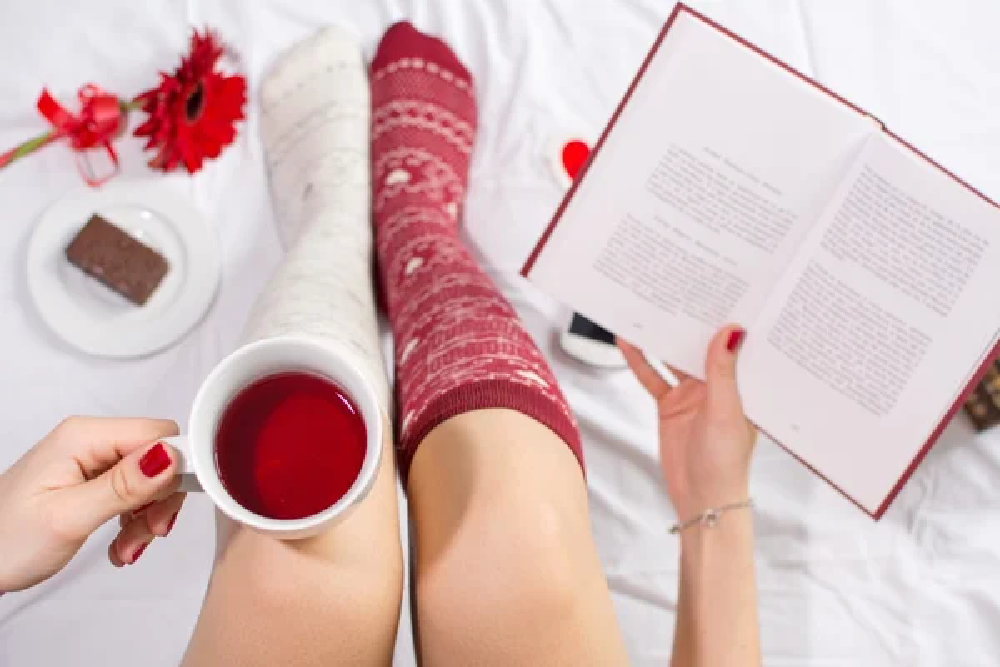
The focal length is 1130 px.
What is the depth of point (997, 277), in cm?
75.0
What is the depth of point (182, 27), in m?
0.986
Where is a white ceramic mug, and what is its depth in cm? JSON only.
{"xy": [244, 377], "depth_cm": 64.7}
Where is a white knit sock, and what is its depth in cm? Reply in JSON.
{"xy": [322, 202], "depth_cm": 97.8}
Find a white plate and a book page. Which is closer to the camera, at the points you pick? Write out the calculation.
White plate: at (105, 305), depth ≈ 93.0 cm
Book page: at (699, 195), depth ≈ 80.1 cm
Comparison: 80.1 < 93.0
Closer: book page
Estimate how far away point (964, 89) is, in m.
0.992
